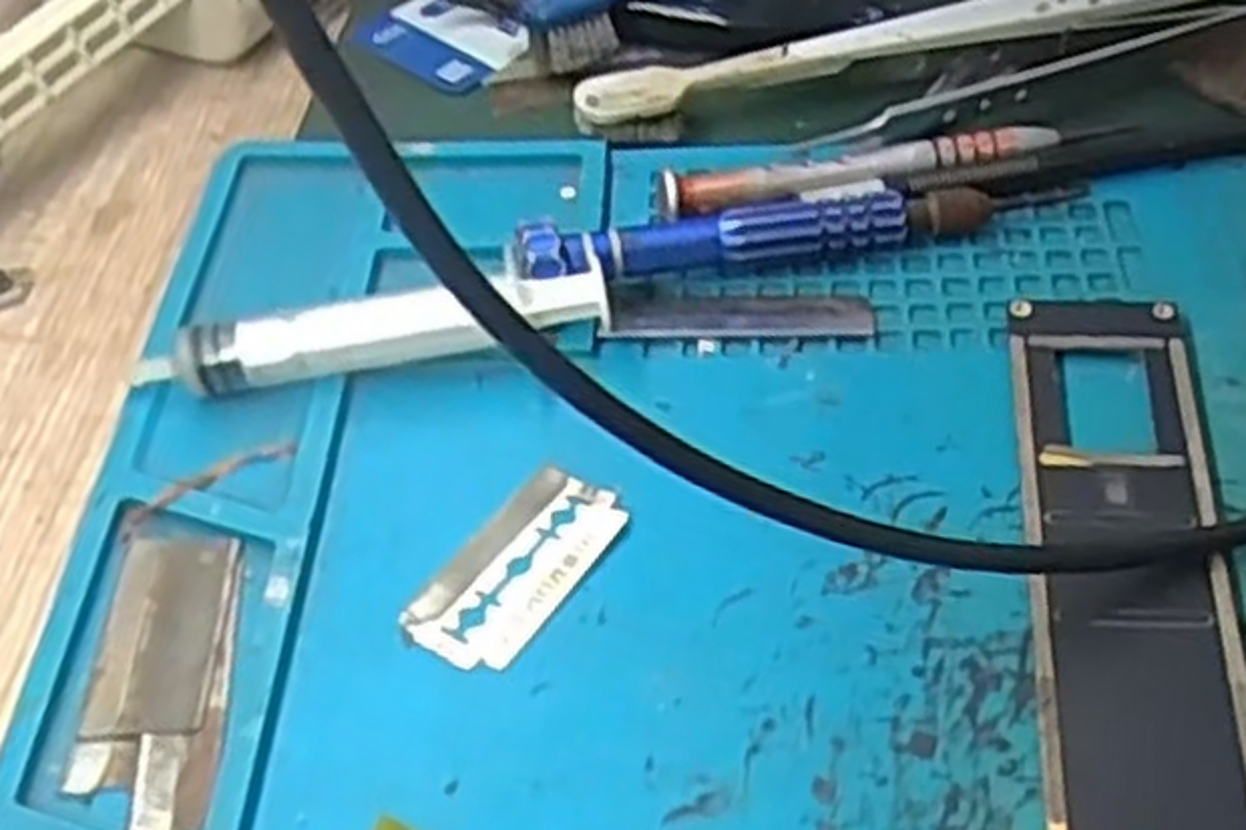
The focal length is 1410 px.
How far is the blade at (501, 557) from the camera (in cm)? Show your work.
Edges: (601, 486), (439, 658)
Actual size ≈ 4.2 cm
Apparent size = √((601 − 439)² + (658 − 486)²) = 236 px
Depth = focal length × actual size / apparent size = 1410 × 4.2 / 236 = 25.1 cm
